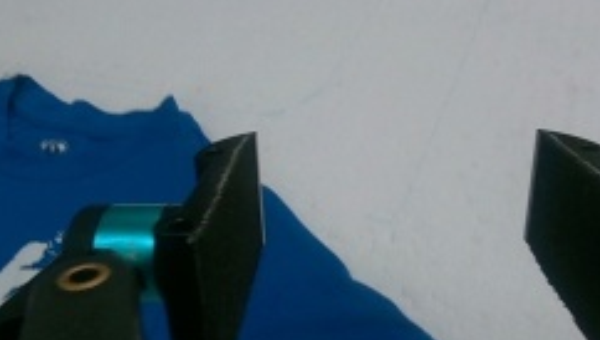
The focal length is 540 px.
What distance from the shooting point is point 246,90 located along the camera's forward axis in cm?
32.5

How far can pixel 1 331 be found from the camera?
7.1cm

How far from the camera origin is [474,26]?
32.9cm

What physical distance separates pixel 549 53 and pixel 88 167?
26.2 cm

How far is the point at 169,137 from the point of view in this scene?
290 millimetres

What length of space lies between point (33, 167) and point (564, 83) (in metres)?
0.290

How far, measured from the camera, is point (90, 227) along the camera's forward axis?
8.3 centimetres

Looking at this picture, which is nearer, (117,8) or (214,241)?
(214,241)

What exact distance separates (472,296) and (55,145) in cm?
23.9

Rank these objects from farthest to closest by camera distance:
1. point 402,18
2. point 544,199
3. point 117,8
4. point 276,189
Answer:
point 117,8, point 402,18, point 276,189, point 544,199

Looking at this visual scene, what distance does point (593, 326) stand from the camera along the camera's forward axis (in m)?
0.085

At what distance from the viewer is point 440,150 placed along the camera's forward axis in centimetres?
26.1

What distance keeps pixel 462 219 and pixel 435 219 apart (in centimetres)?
1.2

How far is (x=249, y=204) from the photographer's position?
0.101m

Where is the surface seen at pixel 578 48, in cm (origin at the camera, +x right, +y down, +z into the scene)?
(15.9, -6.9, 29.5)

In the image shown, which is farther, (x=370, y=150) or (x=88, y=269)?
(x=370, y=150)

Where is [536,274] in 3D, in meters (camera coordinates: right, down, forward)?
(0.093, 0.041, 0.204)

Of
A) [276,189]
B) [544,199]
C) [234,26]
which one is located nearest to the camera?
[544,199]

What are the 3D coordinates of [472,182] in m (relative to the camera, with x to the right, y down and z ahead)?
(0.080, 0.006, 0.243)

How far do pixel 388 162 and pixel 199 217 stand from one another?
0.192 m

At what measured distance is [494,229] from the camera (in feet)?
0.731

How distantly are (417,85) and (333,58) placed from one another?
60 mm
